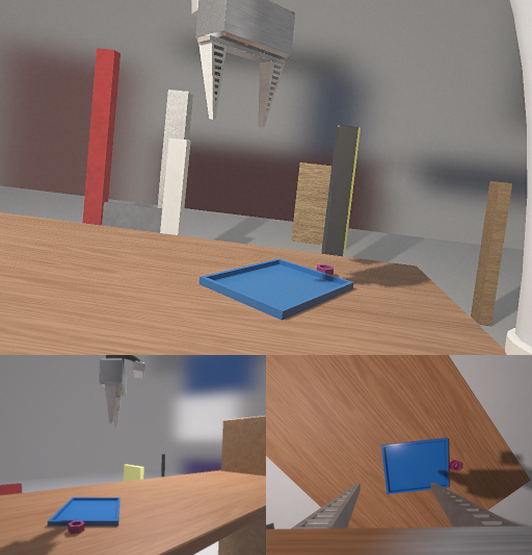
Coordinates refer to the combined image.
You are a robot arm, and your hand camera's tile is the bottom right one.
When pixel <315, 396> and the nut at pixel <457, 467> are compared by camera distance, the farther is the nut at pixel <457, 467>.
Of pixel <290, 524> and the tray at pixel <415, 465>, the camera is farther from pixel <290, 524>.
The scene depth at pixel <378, 490> is 0.373 m.
Pixel <411, 372> is at a depth of 0.323 m.
The camera sees pixel <495, 496> at a depth of 0.413 m.
The scene depth at pixel <400, 491> is 0.369 m.
The distance between the camera and pixel <384, 520> comes out to 0.394 m.
